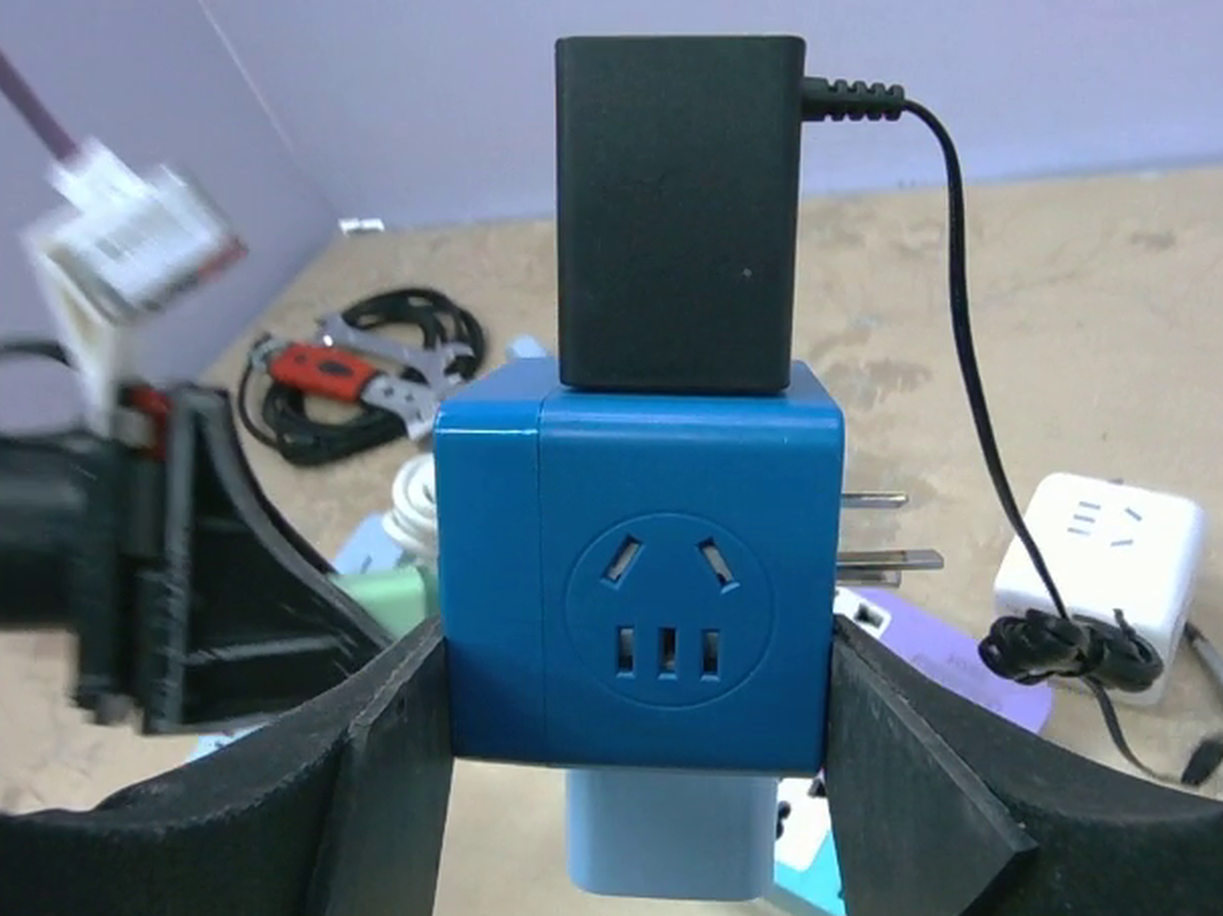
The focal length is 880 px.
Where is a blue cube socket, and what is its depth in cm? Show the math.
Position in the image: (637, 508)
Edges: (440, 560), (834, 570)
Size in pixels = √((834 − 440)² + (570 − 560)²) = 394 px
Actual size ≈ 5.6 cm
Depth = focal length × actual size / size in pixels = 880 × 5.6 / 394 = 12.5 cm
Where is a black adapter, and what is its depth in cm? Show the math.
Position in the image: (680, 104)
Edges: (558, 215), (795, 215)
Size in pixels = 795 − 558 = 237 px
Actual size ≈ 3.3 cm
Depth = focal length × actual size / size in pixels = 880 × 3.3 / 237 = 12.3 cm
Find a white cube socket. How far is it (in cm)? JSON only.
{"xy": [1118, 536], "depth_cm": 30.0}
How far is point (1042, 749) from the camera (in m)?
0.090
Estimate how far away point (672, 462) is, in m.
0.121
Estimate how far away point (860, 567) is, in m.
0.385
